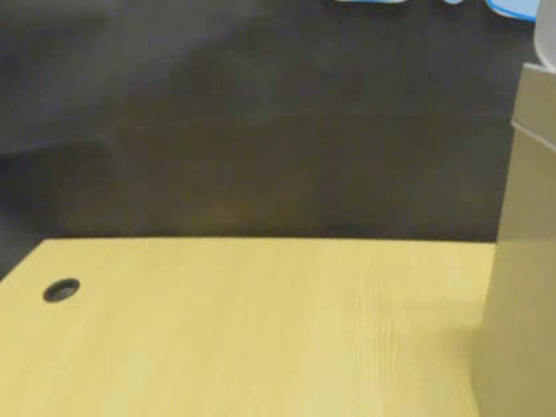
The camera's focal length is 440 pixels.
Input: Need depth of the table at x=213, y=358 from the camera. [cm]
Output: Its depth is about 39.0 cm.
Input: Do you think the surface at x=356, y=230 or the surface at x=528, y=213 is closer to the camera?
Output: The surface at x=528, y=213 is closer.
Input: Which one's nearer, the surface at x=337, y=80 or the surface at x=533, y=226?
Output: Should be the surface at x=533, y=226.
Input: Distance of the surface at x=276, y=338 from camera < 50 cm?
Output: Yes
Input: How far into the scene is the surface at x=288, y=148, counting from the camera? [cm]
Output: 60.1 cm or so.
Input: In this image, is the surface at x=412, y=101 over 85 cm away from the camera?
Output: No
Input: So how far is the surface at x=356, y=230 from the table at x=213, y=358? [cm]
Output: 32.9 cm or so.
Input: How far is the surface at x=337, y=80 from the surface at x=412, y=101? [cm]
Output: Roughly 10.6 cm in a straight line.
